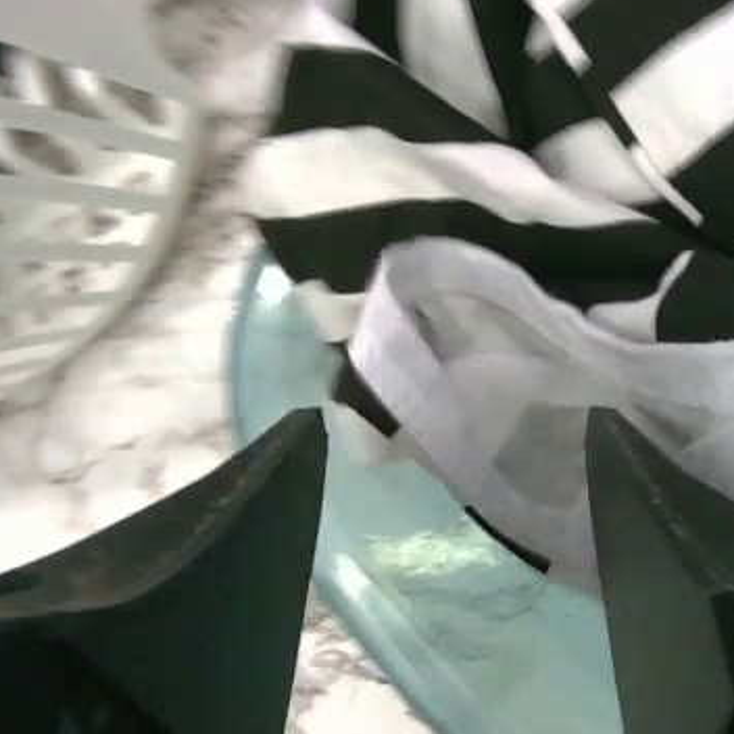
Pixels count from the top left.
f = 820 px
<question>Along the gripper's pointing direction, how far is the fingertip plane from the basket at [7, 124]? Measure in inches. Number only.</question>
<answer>4.1</answer>
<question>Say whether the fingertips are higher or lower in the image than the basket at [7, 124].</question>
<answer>lower</answer>
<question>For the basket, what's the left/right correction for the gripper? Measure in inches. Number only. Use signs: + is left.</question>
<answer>4.9</answer>
